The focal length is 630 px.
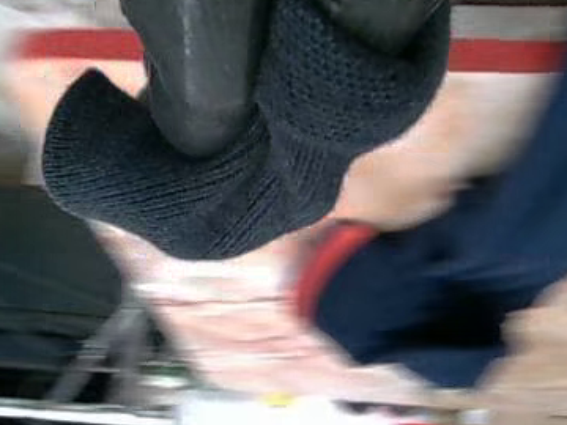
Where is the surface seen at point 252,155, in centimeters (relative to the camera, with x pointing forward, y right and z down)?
(7.6, -0.4, -0.7)

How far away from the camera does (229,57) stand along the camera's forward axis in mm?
61

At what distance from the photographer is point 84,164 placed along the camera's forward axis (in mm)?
87

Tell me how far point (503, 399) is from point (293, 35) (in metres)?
0.85

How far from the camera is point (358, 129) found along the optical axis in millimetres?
64

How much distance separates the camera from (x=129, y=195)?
8.8 centimetres

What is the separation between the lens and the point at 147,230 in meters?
0.10

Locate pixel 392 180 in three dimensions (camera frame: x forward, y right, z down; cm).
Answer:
(30.3, 5.2, -1.5)

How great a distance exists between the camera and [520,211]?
276 millimetres

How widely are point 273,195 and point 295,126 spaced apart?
0.073ft

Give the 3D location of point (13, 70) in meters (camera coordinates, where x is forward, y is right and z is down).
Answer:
(0.260, -0.116, -0.061)

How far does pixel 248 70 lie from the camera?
6.2 centimetres

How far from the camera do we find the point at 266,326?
23.28 inches

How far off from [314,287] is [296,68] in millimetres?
325

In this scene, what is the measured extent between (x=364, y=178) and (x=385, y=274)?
76 millimetres

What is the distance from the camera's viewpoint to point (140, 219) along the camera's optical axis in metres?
0.09
